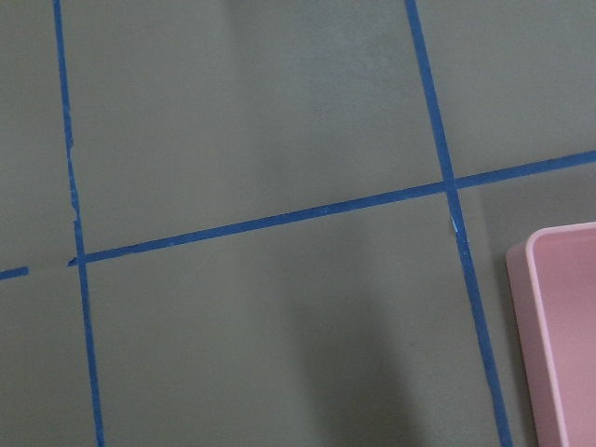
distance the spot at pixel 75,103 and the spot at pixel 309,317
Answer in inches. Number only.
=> 14
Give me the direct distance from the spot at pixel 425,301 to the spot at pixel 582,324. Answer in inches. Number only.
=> 5
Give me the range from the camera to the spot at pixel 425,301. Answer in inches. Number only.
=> 16
